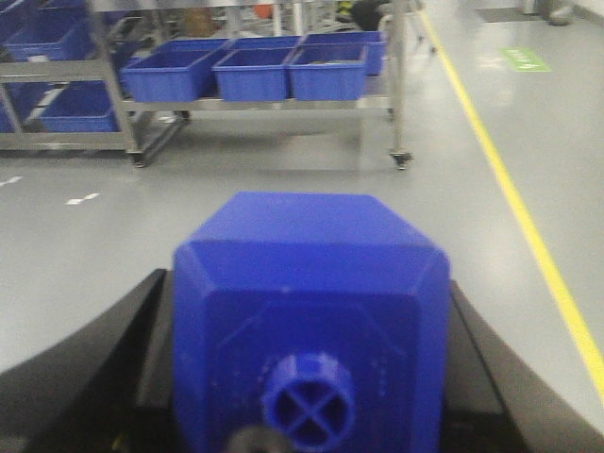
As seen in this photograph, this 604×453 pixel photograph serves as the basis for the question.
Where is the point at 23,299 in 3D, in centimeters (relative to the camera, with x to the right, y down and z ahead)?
(-97.9, 34.4, 172.3)

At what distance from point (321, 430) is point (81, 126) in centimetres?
284.6

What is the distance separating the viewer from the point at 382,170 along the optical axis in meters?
2.239

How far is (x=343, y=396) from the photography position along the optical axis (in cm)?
7.0

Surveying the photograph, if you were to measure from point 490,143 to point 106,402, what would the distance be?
8.164ft

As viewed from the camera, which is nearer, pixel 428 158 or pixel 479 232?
pixel 479 232

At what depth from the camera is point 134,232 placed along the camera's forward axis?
80.64 inches

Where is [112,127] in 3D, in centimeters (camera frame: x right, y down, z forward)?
(-98.4, -42.8, 259.1)

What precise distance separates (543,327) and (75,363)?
1593 millimetres

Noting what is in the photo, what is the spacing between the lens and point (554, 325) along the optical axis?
55.92 inches

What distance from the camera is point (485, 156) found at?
219.6cm

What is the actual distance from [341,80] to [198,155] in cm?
93.8

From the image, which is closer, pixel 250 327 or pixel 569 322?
pixel 250 327

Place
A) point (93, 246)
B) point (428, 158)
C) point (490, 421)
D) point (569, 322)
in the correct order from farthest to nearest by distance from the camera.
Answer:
point (428, 158) > point (93, 246) > point (569, 322) > point (490, 421)

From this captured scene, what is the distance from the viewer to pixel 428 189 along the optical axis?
2.099 m

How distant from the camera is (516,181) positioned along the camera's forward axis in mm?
2028

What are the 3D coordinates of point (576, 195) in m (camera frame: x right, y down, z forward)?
(1.173, -0.040, 1.950)

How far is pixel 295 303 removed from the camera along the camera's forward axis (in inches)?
2.80

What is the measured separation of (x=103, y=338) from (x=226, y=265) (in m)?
0.028

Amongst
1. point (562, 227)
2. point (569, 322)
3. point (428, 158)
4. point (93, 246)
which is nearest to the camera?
point (569, 322)

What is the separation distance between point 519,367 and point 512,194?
2058 mm

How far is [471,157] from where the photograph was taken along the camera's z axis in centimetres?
218.9

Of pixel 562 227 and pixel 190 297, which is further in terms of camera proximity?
pixel 562 227
